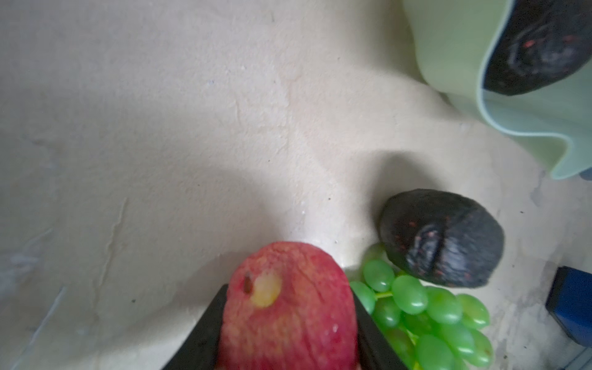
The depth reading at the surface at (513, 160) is 21.1cm.
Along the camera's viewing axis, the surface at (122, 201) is 8.9cm out.
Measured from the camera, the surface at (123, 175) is 8.9cm away.
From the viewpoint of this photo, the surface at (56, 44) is 7.8cm away.
